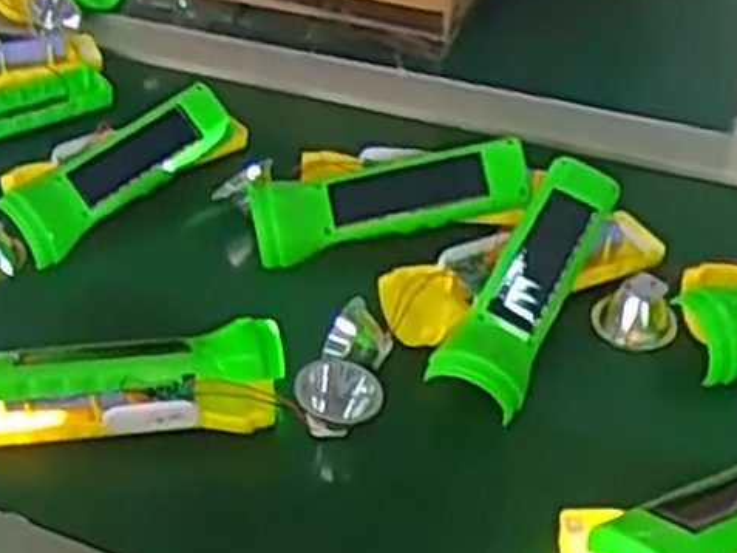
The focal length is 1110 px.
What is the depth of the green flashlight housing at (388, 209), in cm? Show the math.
Edges: (253, 227), (527, 176)
Physical size ≈ 16.6 cm
Size in pixels = sqrt((527 - 253)^2 + (227 - 176)^2) = 279 px
Depth = focal length * physical size / size in pixels = 1110 * 16.6 / 279 = 66.0 cm
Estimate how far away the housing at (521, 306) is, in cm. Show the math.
Edges: (595, 167), (473, 386)
Physical size ≈ 13.5 cm
Size in pixels = sqrt((595 - 473)^2 + (386 - 167)^2) = 251 px
Depth = focal length * physical size / size in pixels = 1110 * 13.5 / 251 = 59.7 cm
